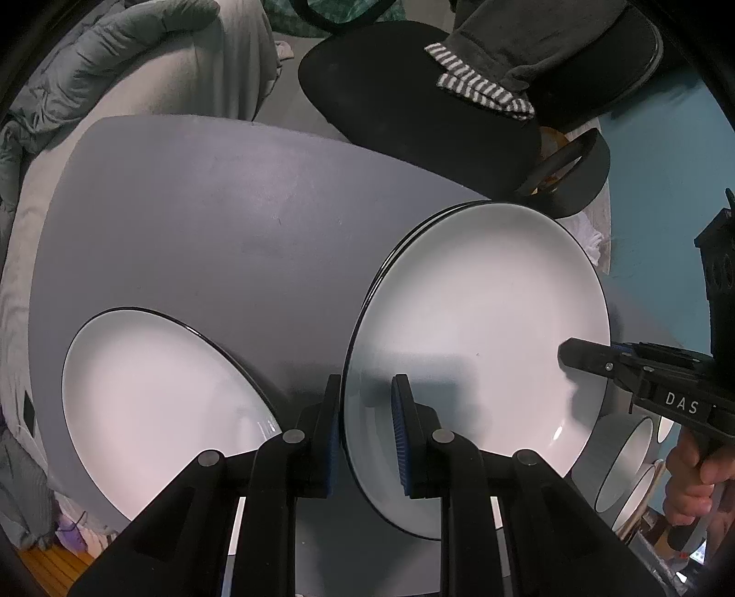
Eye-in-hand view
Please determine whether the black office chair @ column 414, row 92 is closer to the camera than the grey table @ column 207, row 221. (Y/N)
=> N
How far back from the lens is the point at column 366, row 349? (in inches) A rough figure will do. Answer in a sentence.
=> The point at column 366, row 349 is at a depth of 4 inches.
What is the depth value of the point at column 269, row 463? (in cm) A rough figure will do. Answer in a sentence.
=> The point at column 269, row 463 appears at a camera distance of 6 centimeters.
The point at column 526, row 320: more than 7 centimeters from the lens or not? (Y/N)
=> Y
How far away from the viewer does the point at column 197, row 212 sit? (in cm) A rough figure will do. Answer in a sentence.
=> The point at column 197, row 212 has a depth from the camera of 14 centimeters.
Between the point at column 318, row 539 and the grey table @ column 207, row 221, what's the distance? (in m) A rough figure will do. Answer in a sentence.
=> The vector from the point at column 318, row 539 to the grey table @ column 207, row 221 has a length of 0.23 meters.
